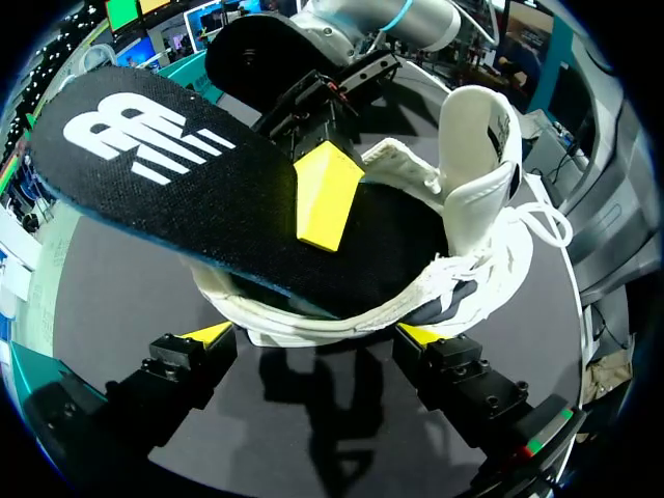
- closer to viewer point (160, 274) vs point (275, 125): point (275, 125)
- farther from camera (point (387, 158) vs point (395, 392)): point (395, 392)
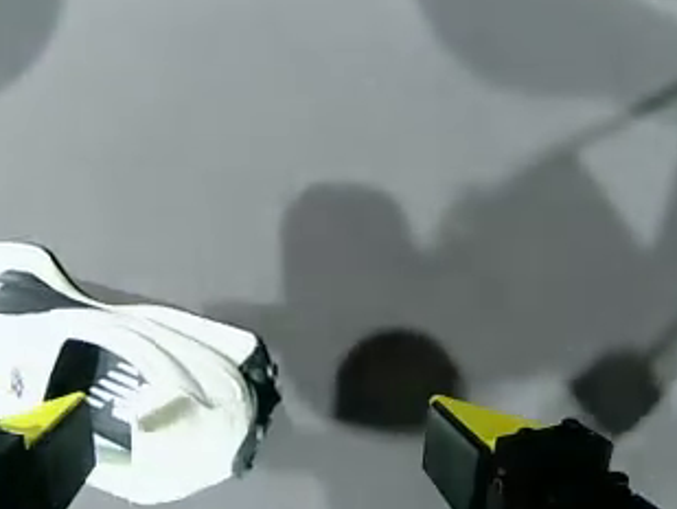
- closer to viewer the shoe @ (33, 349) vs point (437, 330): the shoe @ (33, 349)
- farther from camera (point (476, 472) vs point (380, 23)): point (380, 23)
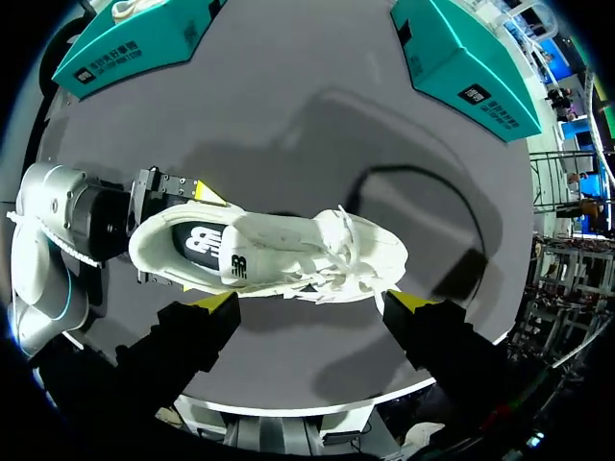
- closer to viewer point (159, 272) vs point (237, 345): point (159, 272)
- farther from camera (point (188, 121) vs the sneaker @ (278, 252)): point (188, 121)
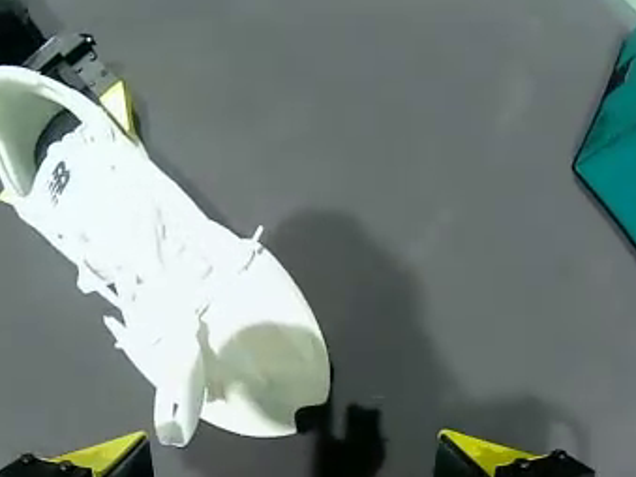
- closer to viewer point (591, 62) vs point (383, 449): point (383, 449)
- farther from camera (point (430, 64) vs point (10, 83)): point (430, 64)
